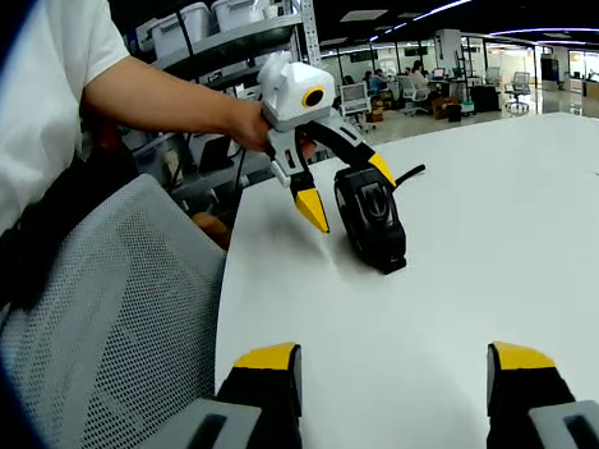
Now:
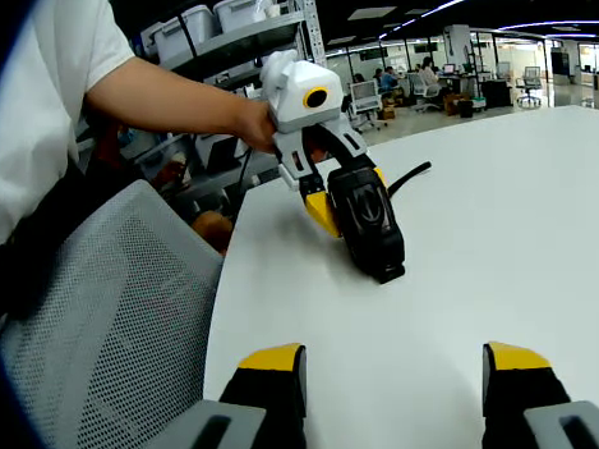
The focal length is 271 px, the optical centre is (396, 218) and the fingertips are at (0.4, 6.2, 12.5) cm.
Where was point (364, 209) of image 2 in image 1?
[372, 205]
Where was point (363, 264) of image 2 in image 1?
[367, 256]
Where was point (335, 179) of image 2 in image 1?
[344, 178]
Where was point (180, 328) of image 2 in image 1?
[187, 323]
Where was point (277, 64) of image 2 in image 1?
[276, 64]
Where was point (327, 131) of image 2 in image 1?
[325, 127]
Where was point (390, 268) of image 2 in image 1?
[394, 260]
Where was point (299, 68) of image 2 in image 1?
[296, 68]
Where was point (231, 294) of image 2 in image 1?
[237, 289]
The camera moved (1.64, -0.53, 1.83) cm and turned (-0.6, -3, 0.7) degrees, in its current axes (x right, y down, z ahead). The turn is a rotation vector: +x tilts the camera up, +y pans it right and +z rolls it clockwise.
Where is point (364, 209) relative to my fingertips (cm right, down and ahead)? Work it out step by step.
Match in image 1: (372, 205)
Lens distortion: small
With the camera's turn undone = (372, 205) rotated by (0.6, 3, -0.7) degrees = (386, 202)
Shift in x = 386 - 364 = 22 px
Pixels from centre = 386 - 396 = -10 px
Depth = (focal length × move right - pixels from centre × move ahead) / shift = (271 × 1.64 - (-10) × 1.83) / 22 = (444.44 - (-18.3)) / 22 = 462.74 / 22 = 21.0 cm
Right of the camera = (x - centre x) × depth / focal length = (364 - 396) × 21.0 / 271 = -2.5 cm
Down from the camera = (y - centre y) × depth / focal length = (209 - 218) × 21.0 / 271 = -0.7 cm
Offset = (right, down, depth) - fingertips = (-2.5, -0.7, 21.0) - (0.4, 6.2, 12.5) = (-2.9, -6.9, 8.5) cm
Between the fingers? no
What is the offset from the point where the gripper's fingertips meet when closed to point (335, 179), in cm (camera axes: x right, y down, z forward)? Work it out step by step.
Match in image 1: (344, 178)
Lens distortion: small
With the camera's turn undone = (344, 178) rotated by (0.6, 3, -0.7) degrees = (358, 176)
Shift in x = 358 - 335 = 23 px
Pixels from centre = 358 - 396 = -38 px
Depth = (focal length × move right - pixels from centre × move ahead) / shift = (271 × 1.64 - (-38) × 1.83) / 23 = (444.44 - (-69.54)) / 23 = 513.98 / 23 = 22.3 cm
Right of the camera ≈ -5.2 cm
Down from the camera ≈ -3.3 cm
Offset = (right, down, depth) - fingertips = (-5.2, -3.3, 22.3) - (0.4, 6.2, 12.5) = (-5.6, -9.5, 9.8) cm
Between the fingers? no
